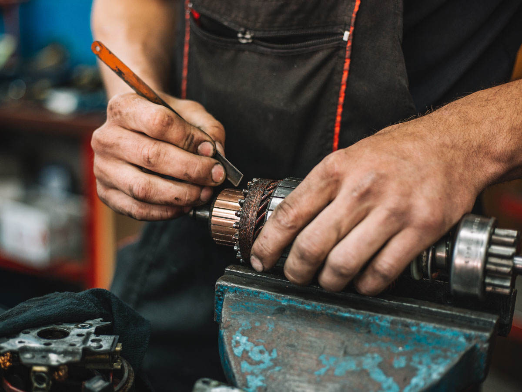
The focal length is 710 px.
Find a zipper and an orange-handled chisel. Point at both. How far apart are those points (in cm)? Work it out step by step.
Zipper: at (261, 35), depth ≈ 58.3 cm
Orange-handled chisel: at (152, 98), depth ≈ 53.9 cm
Offset across the image ≈ 10.0 cm
Depth offset = 58.3 - 53.9 = 4.4 cm
Straight-line distance = sqrt(offset across the image^2 + depth offset^2) = sqrt(10.0^2 + 4.4^2) = 10.9 cm
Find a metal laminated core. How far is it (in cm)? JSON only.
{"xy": [276, 201], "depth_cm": 48.2}
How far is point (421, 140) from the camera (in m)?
0.462
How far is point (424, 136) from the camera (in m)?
0.464
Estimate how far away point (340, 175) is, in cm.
45.0
